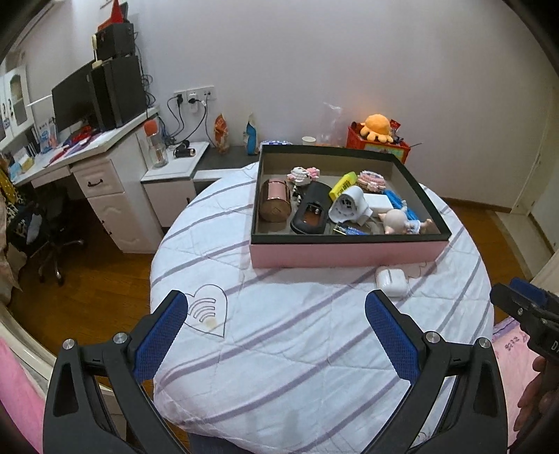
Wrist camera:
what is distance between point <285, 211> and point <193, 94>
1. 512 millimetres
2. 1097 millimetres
2
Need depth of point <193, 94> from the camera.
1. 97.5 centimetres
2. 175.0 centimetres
1
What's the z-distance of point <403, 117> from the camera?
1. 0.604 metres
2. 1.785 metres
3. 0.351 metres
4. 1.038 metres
4
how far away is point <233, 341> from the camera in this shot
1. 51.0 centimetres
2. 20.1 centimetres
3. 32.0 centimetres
2
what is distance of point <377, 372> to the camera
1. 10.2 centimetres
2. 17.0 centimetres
2
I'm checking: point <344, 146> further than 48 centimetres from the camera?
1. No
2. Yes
2
